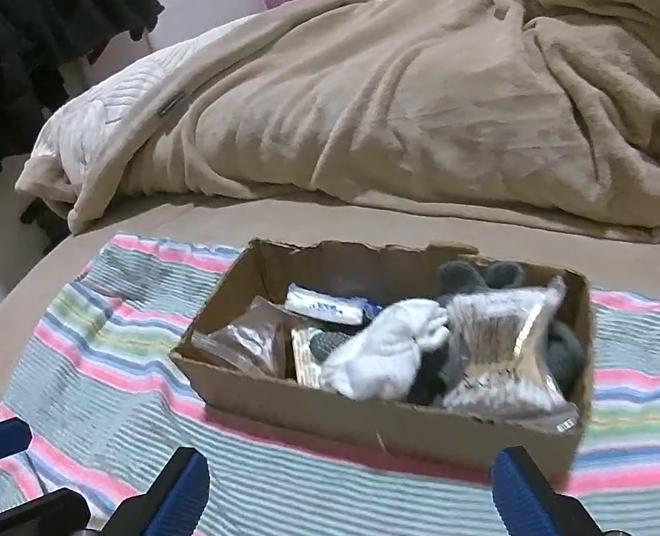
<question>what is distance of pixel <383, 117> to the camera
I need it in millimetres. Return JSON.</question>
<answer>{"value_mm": 484}</answer>
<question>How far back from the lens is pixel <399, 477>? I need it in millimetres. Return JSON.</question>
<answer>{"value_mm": 238}</answer>
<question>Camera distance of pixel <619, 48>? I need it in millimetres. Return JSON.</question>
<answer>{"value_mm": 356}</answer>
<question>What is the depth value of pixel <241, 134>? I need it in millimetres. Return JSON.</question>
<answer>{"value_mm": 562}</answer>
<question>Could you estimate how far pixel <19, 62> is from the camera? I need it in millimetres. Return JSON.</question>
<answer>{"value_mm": 962}</answer>
